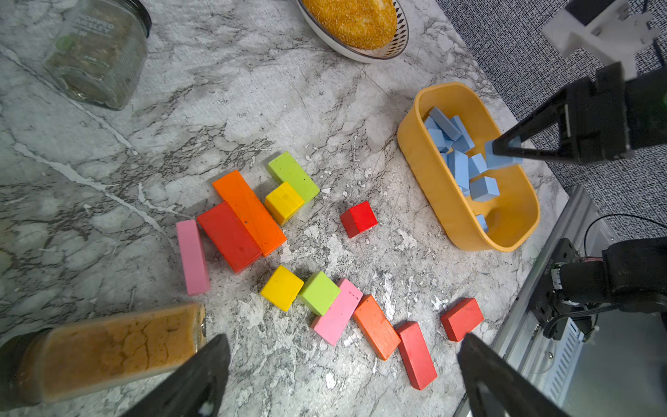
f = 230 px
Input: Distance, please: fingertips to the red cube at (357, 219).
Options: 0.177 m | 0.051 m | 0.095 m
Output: 0.177 m
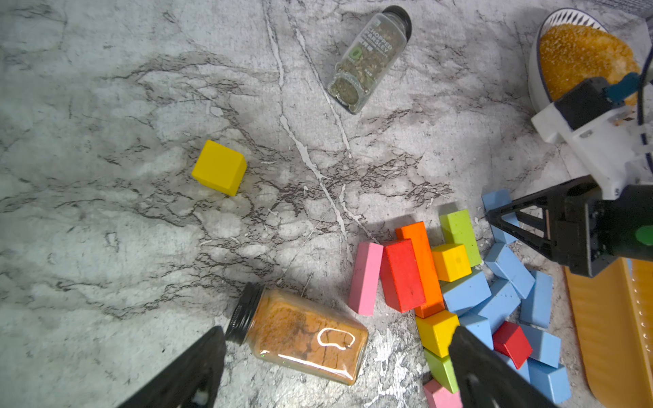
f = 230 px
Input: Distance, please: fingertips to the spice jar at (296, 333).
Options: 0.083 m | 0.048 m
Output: 0.083 m
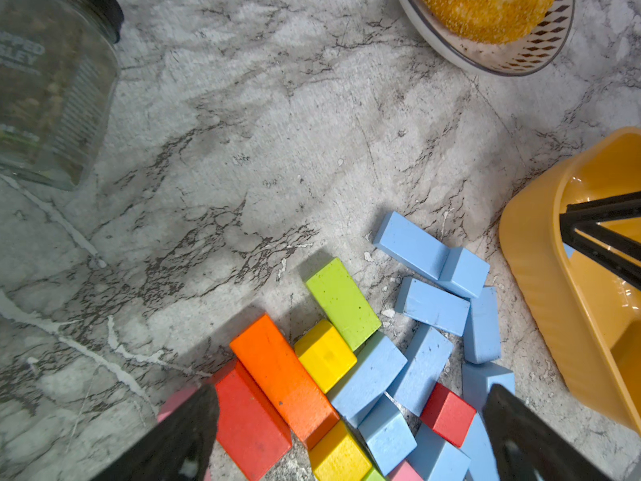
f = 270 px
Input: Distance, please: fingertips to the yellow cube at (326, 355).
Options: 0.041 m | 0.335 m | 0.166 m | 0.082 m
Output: 0.082 m
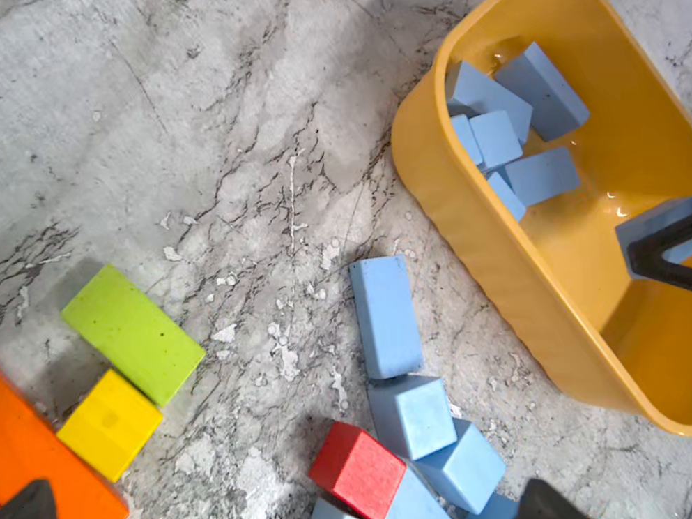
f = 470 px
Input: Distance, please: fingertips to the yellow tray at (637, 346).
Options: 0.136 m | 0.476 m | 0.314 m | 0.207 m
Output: 0.314 m
